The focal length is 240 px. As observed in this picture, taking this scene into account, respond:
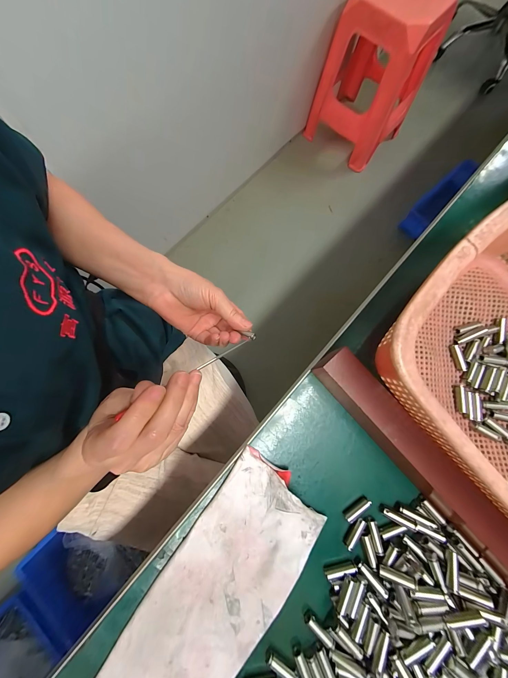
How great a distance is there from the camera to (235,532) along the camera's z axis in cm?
19.3

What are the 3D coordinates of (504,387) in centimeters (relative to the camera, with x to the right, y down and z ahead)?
(22.3, 4.3, 21.7)

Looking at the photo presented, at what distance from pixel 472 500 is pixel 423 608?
8.4 cm

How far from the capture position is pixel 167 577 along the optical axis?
18.2 centimetres

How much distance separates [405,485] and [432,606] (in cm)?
7.5

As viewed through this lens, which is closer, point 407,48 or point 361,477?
point 361,477

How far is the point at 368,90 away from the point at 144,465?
1766 millimetres

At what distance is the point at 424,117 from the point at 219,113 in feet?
3.76

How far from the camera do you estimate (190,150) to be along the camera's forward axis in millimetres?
710

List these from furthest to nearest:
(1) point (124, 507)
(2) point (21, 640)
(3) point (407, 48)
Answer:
(3) point (407, 48), (2) point (21, 640), (1) point (124, 507)

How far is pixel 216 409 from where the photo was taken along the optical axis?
38.5cm

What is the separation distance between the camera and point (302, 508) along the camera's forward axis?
0.19 meters

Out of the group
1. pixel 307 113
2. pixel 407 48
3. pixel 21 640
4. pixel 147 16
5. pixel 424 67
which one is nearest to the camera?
pixel 147 16

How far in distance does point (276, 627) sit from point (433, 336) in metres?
0.27

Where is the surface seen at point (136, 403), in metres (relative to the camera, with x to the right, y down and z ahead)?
(-0.076, 0.042, 0.159)

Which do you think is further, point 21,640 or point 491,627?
point 21,640

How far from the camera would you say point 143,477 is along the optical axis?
335 mm

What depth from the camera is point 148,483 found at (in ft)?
1.09

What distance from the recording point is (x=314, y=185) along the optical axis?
46.98 inches

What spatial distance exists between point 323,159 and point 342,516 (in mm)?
1463

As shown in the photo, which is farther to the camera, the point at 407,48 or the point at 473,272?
the point at 407,48

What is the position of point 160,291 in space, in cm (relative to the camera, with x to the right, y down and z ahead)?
(-9.6, -4.9, 24.8)

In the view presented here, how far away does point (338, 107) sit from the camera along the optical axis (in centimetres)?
106.6
